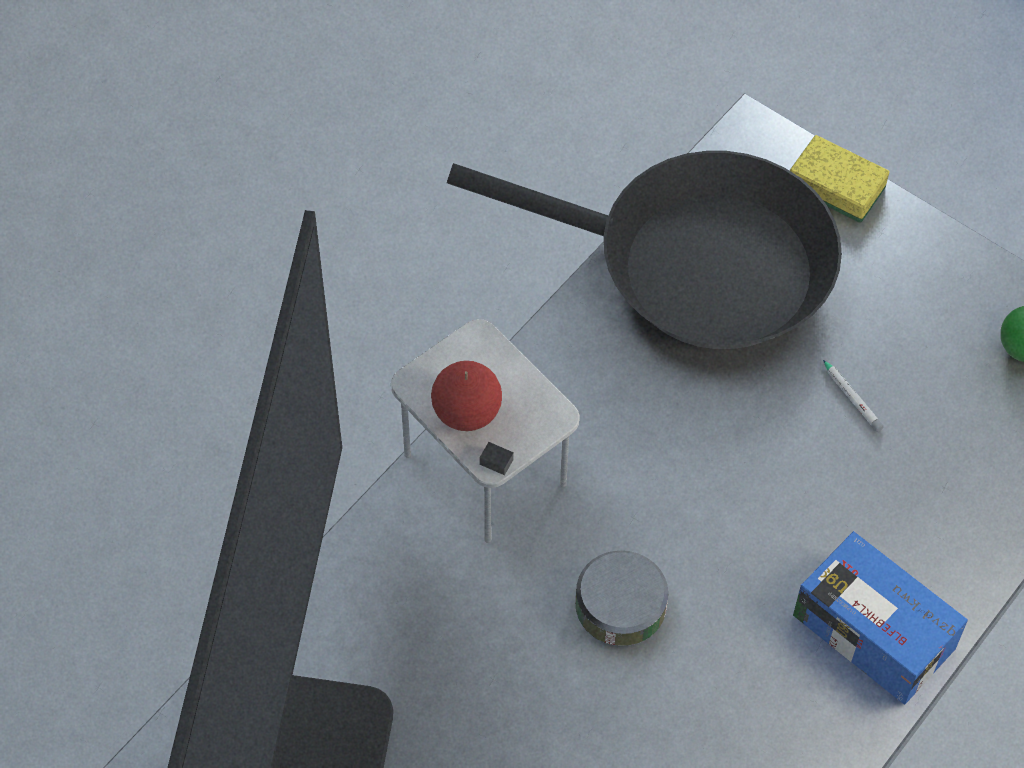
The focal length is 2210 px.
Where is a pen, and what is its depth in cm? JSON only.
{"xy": [854, 397], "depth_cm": 217.4}
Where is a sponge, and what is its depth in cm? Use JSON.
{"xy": [841, 177], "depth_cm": 229.2}
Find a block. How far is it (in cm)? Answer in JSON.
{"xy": [496, 458], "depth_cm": 198.0}
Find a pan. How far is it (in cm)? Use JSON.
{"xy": [705, 244], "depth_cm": 227.5}
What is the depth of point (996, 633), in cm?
281.3
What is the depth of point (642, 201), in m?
2.280
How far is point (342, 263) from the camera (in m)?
3.108
